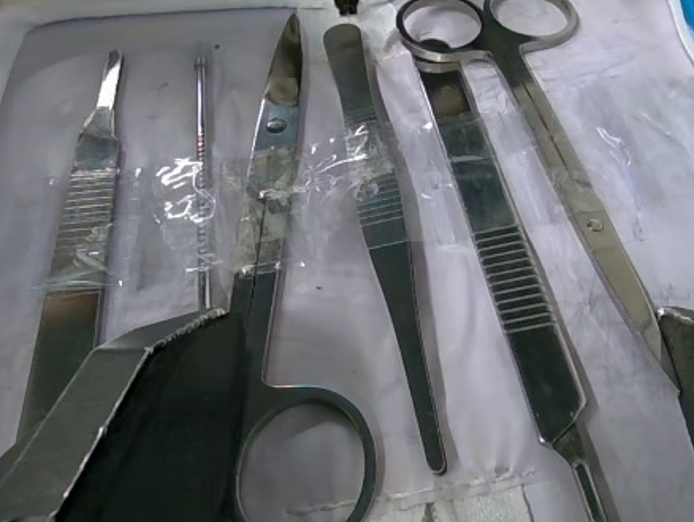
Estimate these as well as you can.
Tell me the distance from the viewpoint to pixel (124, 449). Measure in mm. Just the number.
66
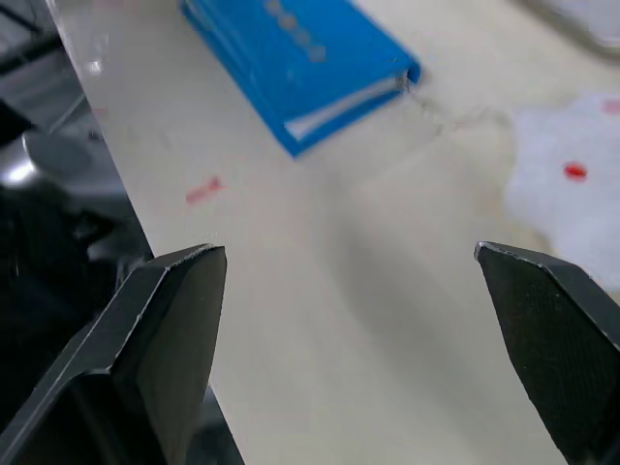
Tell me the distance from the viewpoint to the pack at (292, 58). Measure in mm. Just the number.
205
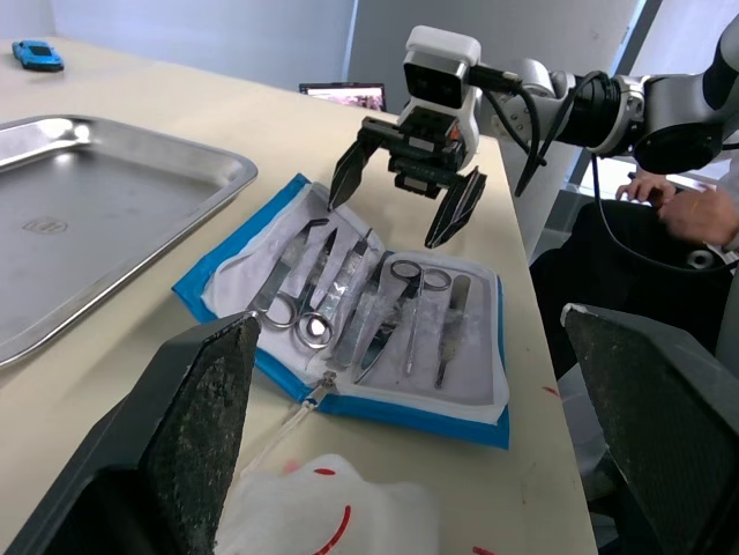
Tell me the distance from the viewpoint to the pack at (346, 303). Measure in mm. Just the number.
283
